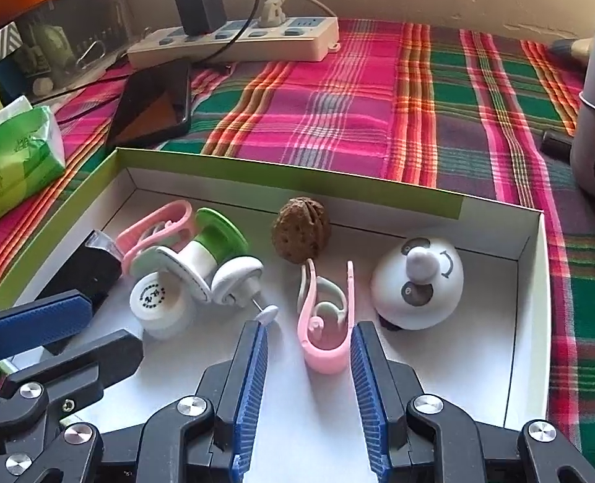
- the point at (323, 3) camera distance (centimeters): 44
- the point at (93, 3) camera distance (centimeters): 43
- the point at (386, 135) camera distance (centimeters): 24
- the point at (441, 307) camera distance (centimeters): 14
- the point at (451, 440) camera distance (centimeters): 7
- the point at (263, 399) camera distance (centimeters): 14
